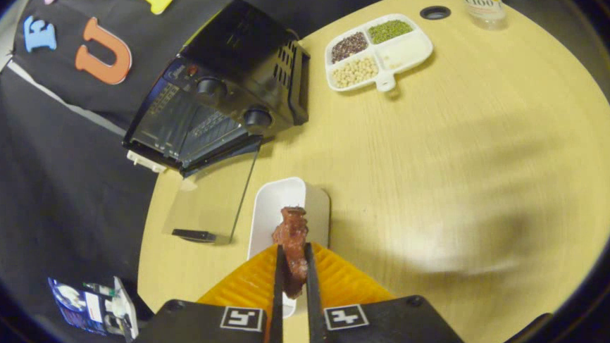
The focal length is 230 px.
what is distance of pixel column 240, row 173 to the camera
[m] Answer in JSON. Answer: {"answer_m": 0.374}
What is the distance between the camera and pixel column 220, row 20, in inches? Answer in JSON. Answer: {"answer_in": 9.1}
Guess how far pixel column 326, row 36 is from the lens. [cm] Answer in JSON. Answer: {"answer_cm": 40.7}
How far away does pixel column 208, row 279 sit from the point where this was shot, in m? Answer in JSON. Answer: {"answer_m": 0.322}
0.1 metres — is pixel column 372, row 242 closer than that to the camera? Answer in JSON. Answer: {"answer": false}
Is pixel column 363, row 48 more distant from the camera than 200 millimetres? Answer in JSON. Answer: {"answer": true}
